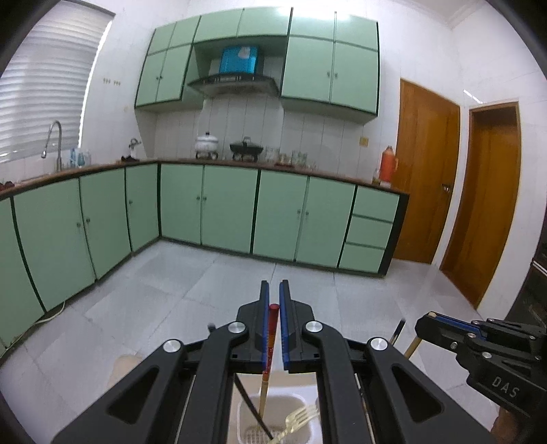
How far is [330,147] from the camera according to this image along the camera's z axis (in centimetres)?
190.8

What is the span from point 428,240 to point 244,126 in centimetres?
248.5

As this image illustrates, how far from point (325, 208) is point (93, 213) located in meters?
1.685

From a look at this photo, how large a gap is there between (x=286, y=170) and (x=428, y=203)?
67.69 inches

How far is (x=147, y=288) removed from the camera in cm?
120.6

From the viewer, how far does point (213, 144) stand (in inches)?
70.01

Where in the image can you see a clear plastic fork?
[301,418]

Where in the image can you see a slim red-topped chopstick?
(272, 336)

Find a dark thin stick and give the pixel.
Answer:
(255, 412)

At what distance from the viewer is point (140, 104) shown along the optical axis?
61.80 inches

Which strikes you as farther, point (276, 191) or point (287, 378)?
point (276, 191)

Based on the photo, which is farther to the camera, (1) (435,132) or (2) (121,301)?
(1) (435,132)

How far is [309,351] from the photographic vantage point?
69mm

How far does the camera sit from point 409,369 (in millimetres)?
48

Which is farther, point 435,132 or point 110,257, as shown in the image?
point 435,132

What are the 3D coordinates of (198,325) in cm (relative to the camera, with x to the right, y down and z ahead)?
(-41.1, 51.5, 101.1)

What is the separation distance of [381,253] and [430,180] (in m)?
1.145

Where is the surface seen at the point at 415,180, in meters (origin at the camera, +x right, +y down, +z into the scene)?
(1.548, -0.564, 1.845)

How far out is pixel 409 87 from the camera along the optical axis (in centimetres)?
150.3

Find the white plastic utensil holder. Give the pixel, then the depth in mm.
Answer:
(301, 401), 173 mm

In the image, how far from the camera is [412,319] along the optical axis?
1173 millimetres
